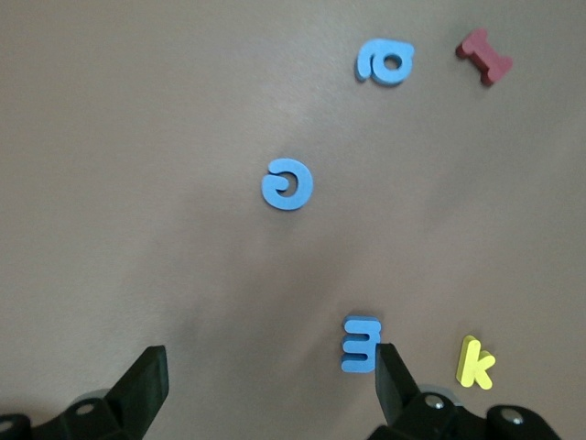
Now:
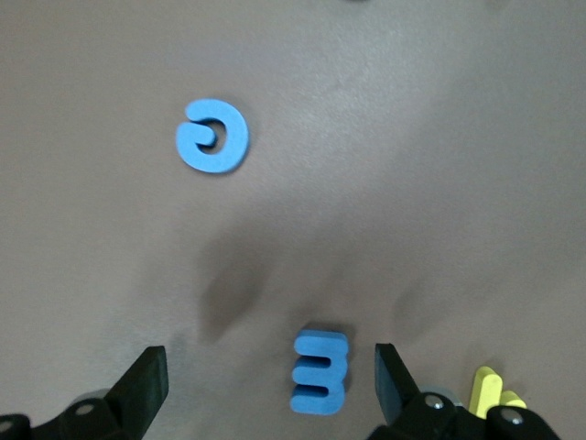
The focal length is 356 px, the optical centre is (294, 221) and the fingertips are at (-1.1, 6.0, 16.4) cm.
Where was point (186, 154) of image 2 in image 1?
[267, 196]
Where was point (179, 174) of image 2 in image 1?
[260, 209]
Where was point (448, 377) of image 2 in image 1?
[445, 344]
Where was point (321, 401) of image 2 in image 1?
[363, 363]
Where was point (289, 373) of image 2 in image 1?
[340, 345]
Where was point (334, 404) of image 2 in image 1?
[371, 365]
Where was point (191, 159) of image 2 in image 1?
[271, 199]
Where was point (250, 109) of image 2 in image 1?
[316, 167]
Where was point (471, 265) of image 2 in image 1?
[461, 268]
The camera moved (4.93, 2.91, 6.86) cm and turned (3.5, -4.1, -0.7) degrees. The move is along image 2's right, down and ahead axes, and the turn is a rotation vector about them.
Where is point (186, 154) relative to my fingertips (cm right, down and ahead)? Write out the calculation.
Match in image 1: (267, 196)
Lens distortion: small
Corrected for the turn = (267, 196) rotated by (-3.5, 4.1, 0.7) degrees = (293, 218)
Disparity in x = 293 - 186 = 107 px
Pixels from centre = 293 - 294 = -1 px
Depth = (focal length * move right - pixels from centre * move ahead) / disparity = (356 * 4.93 - (-1) * 6.86) / 107 = (1755.08 - (-6.86)) / 107 = 1761.94 / 107 = 16.5 cm
Right of the camera = (x - centre x) * depth / focal length = (186 - 294) * 16.5 / 356 = -5.0 cm
Down from the camera = (y - centre y) * depth / focal length = (154 - 221) * 16.5 / 356 = -3.1 cm
From the fingertips = (right, down, depth) - fingertips = (-5.0, -3.1, 16.5) - (-1.1, 6.0, 16.4) = (-3.9, -9.1, 0.1) cm
Between the fingers? no
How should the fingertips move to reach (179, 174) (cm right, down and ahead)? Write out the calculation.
Match in image 1: (260, 209)
Lens distortion: small
Corrected for the turn = (260, 209) rotated by (-3.5, 4.1, 0.7) degrees = (286, 231)
Disparity in x = 286 - 179 = 107 px
Pixels from centre = 286 - 294 = -8 px
Depth = (focal length * move right - pixels from centre * move ahead) / disparity = (356 * 4.93 - (-8) * 6.86) / 107 = (1755.08 - (-54.88)) / 107 = 1809.96 / 107 = 16.9 cm
Right of the camera = (x - centre x) * depth / focal length = (179 - 294) * 16.9 / 356 = -5.5 cm
Down from the camera = (y - centre y) * depth / focal length = (174 - 221) * 16.9 / 356 = -2.2 cm
From the fingertips = (right, down, depth) - fingertips = (-5.5, -2.2, 16.9) - (-1.1, 6.0, 16.4) = (-4.4, -8.2, 0.5) cm
Between the fingers? no
